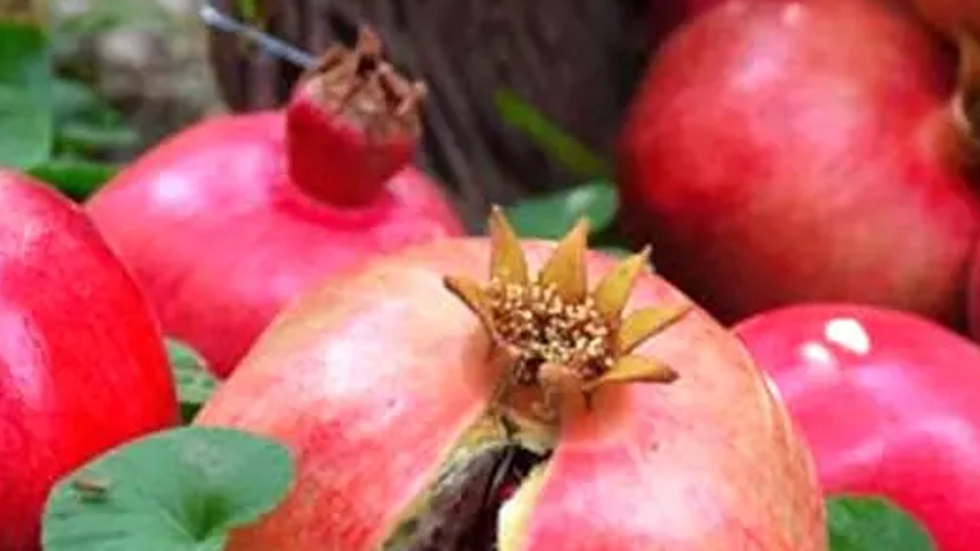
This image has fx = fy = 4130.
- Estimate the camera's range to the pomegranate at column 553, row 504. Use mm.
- I'd say 563 millimeters.
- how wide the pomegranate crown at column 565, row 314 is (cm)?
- I'd put it at 3.4 centimeters.
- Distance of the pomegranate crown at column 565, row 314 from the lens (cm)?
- It's about 56.9 centimeters away.
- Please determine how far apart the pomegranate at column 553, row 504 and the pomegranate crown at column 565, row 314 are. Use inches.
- 1.0 inches
